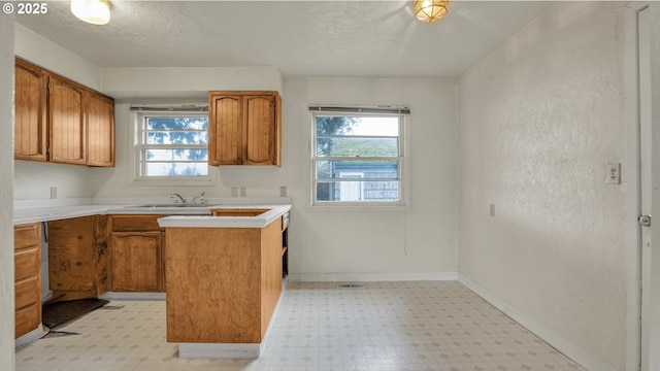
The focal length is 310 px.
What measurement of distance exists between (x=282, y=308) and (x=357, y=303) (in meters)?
0.73

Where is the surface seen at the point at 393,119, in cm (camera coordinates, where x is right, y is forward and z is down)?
(81, 390, -85)

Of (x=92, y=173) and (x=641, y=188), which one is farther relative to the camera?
(x=92, y=173)

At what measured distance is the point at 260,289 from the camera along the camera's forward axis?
2023mm

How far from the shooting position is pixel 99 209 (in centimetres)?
299

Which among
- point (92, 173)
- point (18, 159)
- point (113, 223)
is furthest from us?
point (92, 173)

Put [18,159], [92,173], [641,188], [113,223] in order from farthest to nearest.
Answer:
[92,173] > [113,223] > [18,159] > [641,188]

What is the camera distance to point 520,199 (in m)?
2.61

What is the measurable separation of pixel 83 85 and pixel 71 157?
78 centimetres

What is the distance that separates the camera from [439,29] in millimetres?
2604

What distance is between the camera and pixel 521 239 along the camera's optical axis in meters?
2.59

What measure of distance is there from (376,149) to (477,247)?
1.62m

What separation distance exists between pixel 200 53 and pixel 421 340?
3.27 meters

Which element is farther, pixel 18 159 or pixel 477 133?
pixel 477 133

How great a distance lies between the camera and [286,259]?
3645mm

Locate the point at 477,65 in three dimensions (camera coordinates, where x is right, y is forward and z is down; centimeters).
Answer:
(161, 332, -131)

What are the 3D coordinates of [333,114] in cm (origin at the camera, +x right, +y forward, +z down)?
(4, 380, -88)

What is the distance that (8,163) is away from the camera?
0.55 m

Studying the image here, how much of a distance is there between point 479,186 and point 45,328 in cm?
414

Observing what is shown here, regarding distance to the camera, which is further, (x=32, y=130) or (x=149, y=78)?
(x=149, y=78)

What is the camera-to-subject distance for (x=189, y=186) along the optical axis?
3.74 meters

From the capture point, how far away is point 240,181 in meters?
3.75

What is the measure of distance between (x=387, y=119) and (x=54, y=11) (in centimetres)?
328
